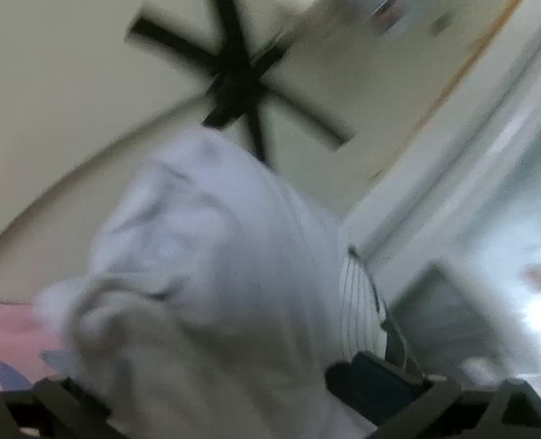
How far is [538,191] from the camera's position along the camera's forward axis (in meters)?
0.35

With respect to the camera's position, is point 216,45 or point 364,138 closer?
point 216,45

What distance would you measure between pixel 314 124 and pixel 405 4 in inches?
5.49

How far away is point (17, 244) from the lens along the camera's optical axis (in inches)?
7.91

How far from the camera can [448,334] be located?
15.02 inches

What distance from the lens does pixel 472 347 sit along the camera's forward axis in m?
0.36

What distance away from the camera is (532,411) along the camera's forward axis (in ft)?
0.22

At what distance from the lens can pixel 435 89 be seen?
373 millimetres

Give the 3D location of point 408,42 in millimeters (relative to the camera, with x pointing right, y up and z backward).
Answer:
(132, 172, -300)

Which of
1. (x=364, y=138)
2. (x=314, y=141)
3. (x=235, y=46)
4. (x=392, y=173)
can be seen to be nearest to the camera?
(x=235, y=46)

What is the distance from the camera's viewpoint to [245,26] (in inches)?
8.16

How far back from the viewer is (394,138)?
38.9cm

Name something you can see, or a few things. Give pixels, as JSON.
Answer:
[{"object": "white garment", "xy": [204, 248]}, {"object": "striped cloth", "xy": [360, 297]}]

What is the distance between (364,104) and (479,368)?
1.052 feet

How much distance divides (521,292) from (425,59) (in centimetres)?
27.7

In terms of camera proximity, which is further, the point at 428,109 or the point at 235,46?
the point at 428,109

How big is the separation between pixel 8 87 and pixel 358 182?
350mm

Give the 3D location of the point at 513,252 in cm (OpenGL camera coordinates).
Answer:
(28.7, -2.9, -35.5)
